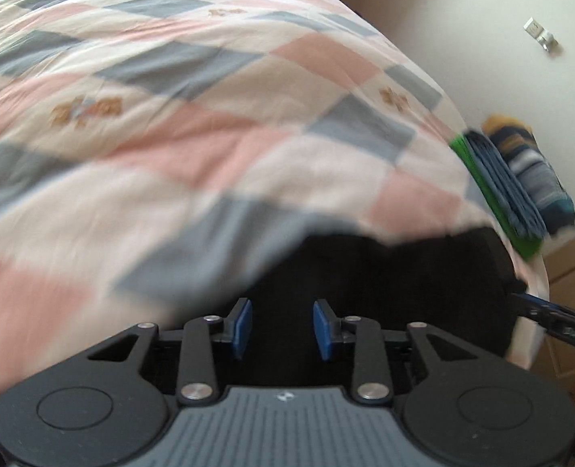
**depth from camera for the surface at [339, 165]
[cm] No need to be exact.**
Somewhere near 33 centimeters.

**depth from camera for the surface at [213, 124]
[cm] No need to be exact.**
Somewhere near 30 centimeters.

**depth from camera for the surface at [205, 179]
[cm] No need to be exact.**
Somewhere near 26 centimeters.

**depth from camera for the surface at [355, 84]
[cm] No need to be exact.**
Somewhere near 43 centimeters.

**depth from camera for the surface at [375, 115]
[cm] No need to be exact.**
Somewhere near 42 centimeters.

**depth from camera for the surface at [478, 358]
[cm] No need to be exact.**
Somewhere near 6 centimeters.

